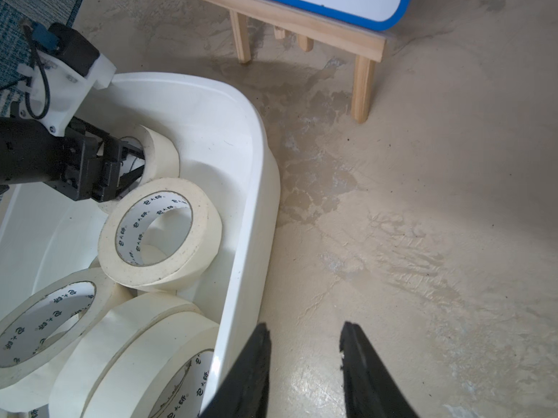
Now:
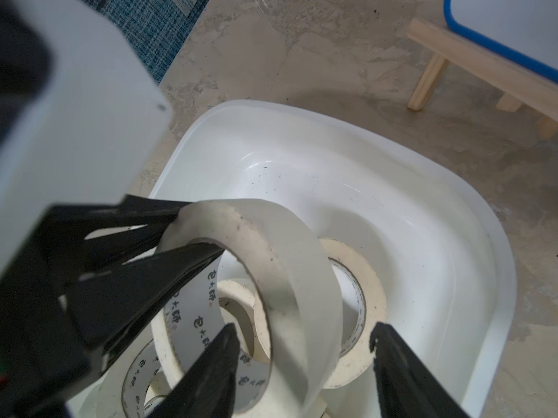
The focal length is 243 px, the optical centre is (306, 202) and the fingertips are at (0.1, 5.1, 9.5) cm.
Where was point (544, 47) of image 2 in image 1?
out of view
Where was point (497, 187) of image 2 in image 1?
[306, 103]
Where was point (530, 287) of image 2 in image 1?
[335, 169]
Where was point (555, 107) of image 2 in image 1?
[284, 20]
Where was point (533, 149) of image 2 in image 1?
[325, 68]
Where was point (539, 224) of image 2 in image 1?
[335, 121]
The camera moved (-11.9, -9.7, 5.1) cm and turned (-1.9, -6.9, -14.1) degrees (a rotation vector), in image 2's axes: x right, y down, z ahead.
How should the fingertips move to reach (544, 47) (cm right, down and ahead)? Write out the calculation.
Same point in image 1: out of view, so can't triangulate
Depth by eye ~ 16.0 cm
Right of the camera ~ 15.8 cm
Down from the camera ~ -9.6 cm
Offset = (right, down, depth) - fingertips = (15.8, -9.6, 16.0) - (0.1, 5.1, 9.5) = (15.7, -14.7, 6.5) cm
Between the fingers? no
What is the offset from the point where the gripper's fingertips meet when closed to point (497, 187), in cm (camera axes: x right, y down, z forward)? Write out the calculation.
Same point in image 1: (306, 103)
Lens distortion: small
Without the rotation = (306, 103) rotated by (1.9, 6.9, 14.1) degrees = (361, 99)
Disparity in x = 361 - 497 = -136 px
Pixels from centre = 361 - 306 = 55 px
Depth = (focal length * move right - pixels from centre * move ahead) / disparity = (243 * (-11.9) - 55 * 5.1) / (-136) = (-2891.7 - 280.5) / (-136) = -3172.2 / (-136) = 23.3 cm
Right of the camera ~ 18.4 cm
Down from the camera ~ -1.3 cm
Offset = (right, down, depth) - fingertips = (18.4, -1.3, 23.3) - (0.1, 5.1, 9.5) = (18.3, -6.4, 13.8) cm
Between the fingers? no
